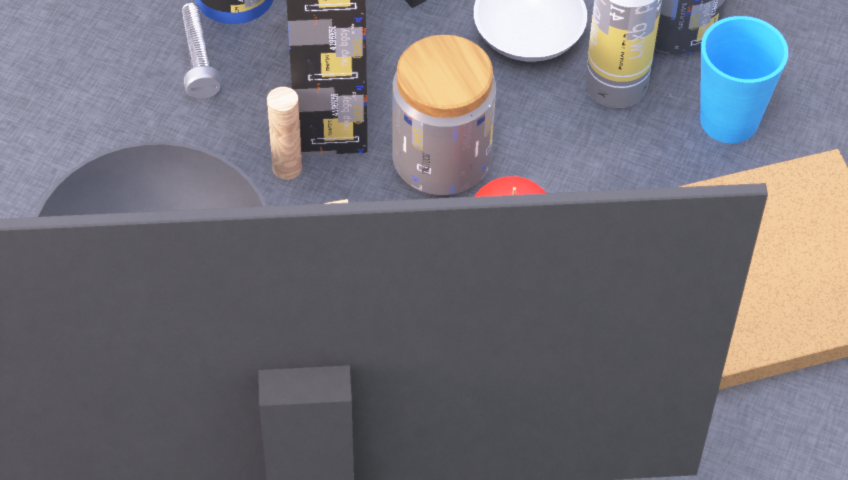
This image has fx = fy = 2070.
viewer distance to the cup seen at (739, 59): 1.69 m
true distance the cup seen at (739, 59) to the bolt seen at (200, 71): 0.44 m
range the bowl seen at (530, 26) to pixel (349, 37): 0.25 m
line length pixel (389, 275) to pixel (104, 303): 0.16 m
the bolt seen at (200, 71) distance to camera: 1.70 m
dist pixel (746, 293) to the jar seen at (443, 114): 0.27 m
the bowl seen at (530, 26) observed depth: 1.77 m
